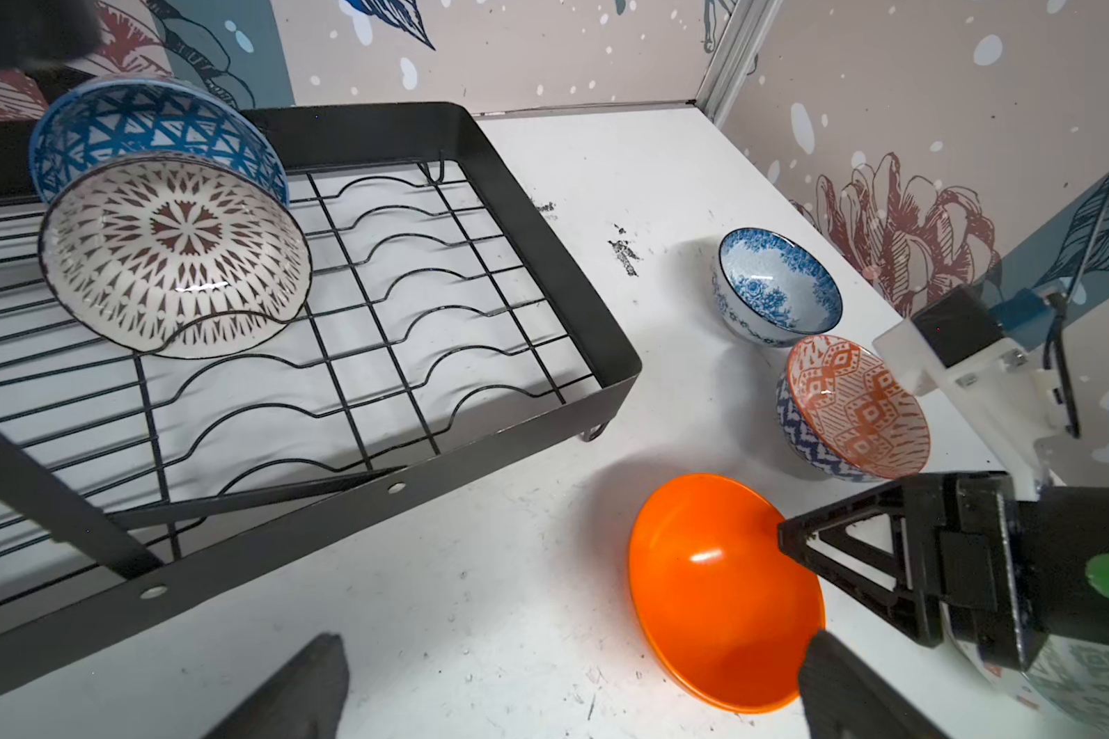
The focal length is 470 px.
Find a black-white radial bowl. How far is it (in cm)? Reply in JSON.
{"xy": [175, 259], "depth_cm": 28.4}
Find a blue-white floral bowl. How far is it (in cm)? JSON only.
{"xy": [124, 114], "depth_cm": 24.5}
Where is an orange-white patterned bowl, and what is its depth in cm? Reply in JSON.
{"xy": [853, 422], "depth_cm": 39.3}
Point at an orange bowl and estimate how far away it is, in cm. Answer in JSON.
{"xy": [727, 601], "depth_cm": 27.5}
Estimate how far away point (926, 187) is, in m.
0.534
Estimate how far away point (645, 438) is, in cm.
35.1
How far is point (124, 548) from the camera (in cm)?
16.4
